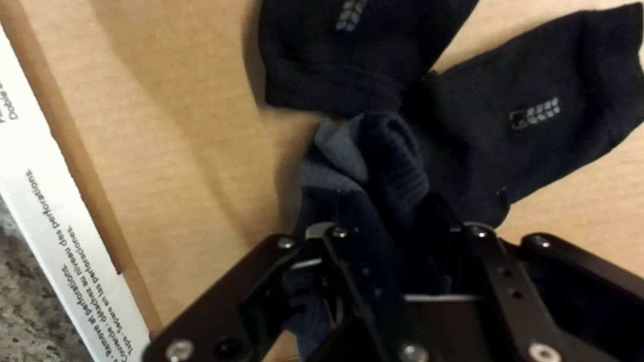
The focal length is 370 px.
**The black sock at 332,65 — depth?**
6 inches

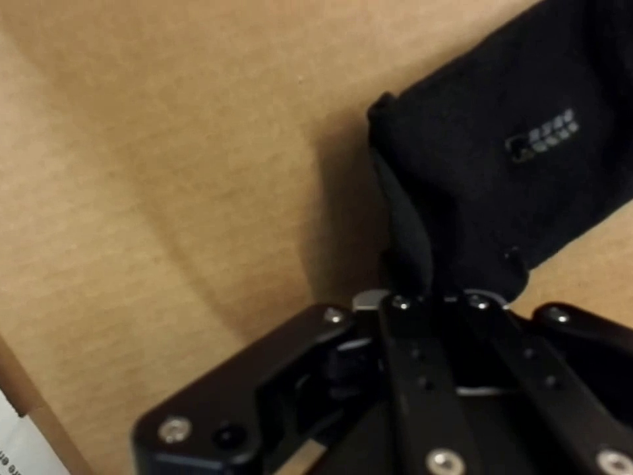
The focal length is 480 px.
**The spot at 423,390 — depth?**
3 inches

